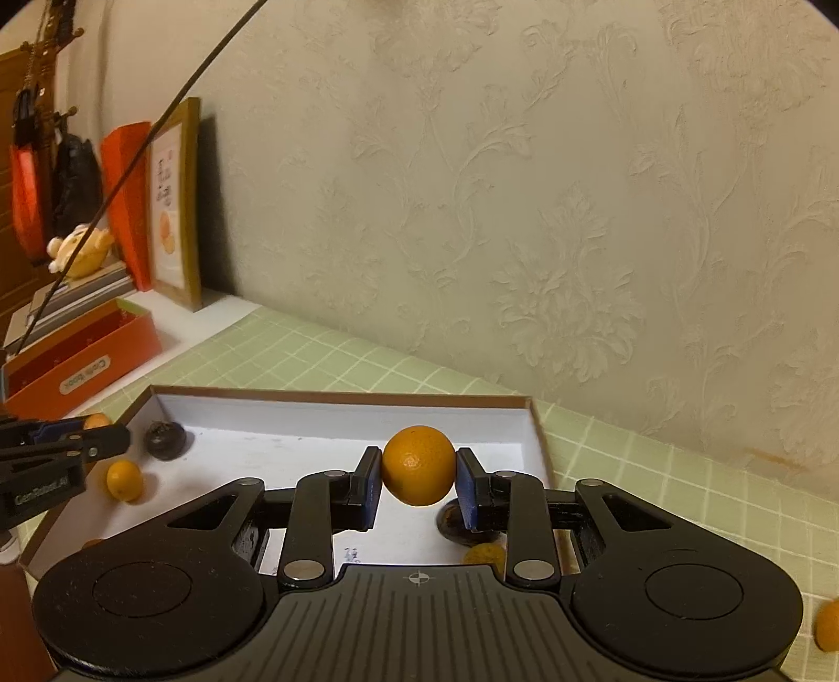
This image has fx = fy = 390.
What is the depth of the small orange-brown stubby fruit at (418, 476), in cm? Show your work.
Actual size ≈ 2.9 cm
Edge pixels: (418, 425), (418, 505)
Size in pixels = 505 - 425 = 80 px
Distance = focal length × actual size / size in pixels = 390 × 2.9 / 80 = 14.1 cm
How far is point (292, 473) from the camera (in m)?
0.275
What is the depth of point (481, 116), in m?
0.276
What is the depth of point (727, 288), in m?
0.221
